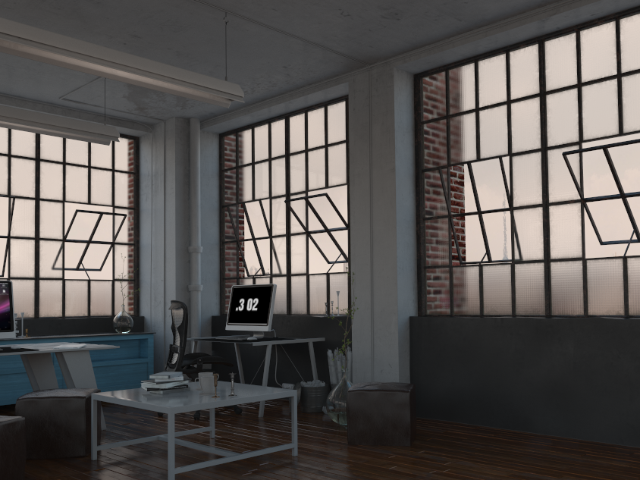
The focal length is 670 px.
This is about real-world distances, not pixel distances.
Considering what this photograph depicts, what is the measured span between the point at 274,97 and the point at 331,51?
1.45m

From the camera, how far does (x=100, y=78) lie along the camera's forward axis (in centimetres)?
669

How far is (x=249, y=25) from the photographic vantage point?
5.48 meters

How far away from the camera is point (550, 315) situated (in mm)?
5265

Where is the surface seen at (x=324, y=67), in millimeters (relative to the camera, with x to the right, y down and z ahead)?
(41, -1628, 6438)

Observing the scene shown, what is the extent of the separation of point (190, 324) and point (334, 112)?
2992 millimetres

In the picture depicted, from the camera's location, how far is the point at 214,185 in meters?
8.42

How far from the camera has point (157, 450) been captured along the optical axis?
4749mm

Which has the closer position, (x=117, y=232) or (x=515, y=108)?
(x=515, y=108)

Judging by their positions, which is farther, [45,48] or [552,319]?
[552,319]

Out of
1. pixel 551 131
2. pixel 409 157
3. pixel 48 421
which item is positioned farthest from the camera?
pixel 409 157

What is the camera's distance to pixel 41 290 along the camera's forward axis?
7665mm

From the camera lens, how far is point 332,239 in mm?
7155

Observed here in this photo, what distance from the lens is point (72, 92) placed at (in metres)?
7.13

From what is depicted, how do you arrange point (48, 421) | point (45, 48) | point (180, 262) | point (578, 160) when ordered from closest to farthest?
point (45, 48), point (48, 421), point (578, 160), point (180, 262)

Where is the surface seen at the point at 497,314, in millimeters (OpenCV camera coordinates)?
(1497, 628, 5622)

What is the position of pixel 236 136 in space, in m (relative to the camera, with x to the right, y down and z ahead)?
(-1.02, -1.26, 8.31)

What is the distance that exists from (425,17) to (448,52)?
0.57 meters

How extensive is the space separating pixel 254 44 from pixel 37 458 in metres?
3.68

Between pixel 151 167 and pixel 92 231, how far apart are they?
1.07 metres

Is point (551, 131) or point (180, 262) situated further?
point (180, 262)

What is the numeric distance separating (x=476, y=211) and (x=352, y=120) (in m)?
1.54

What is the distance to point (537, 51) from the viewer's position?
5520mm
